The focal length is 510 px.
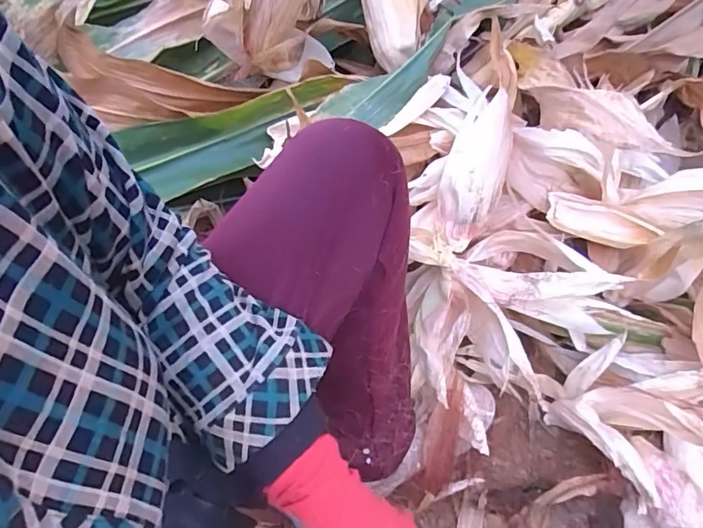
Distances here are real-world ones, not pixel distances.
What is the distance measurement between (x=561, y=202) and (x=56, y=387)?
63.7cm

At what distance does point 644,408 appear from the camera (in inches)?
25.04

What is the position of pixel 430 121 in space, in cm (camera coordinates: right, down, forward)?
(10.8, -19.5, 68.7)

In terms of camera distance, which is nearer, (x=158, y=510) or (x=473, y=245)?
(x=158, y=510)

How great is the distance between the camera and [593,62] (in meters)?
0.774

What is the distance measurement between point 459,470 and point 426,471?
0.326 feet

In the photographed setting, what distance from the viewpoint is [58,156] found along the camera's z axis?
270 mm

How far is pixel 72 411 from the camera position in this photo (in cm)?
24.5

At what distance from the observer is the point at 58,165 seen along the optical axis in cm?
27.3

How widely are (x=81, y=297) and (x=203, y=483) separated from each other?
7.31 inches

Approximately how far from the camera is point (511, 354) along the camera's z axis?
0.542m

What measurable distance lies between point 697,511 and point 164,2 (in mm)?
1002

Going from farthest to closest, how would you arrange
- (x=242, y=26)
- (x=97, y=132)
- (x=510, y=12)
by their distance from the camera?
(x=510, y=12), (x=242, y=26), (x=97, y=132)

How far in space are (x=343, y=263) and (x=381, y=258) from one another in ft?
0.125

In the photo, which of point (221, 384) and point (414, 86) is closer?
point (221, 384)

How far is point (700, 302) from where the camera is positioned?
0.687 meters

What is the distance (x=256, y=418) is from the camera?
0.359 m

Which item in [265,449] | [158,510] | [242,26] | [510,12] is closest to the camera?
[158,510]

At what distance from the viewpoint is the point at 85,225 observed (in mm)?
298

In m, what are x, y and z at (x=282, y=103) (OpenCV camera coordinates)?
(-0.092, -0.217, 0.677)

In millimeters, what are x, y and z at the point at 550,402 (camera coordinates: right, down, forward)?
(283, 195, 737)

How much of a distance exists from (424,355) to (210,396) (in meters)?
0.337

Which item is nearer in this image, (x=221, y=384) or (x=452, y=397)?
(x=221, y=384)
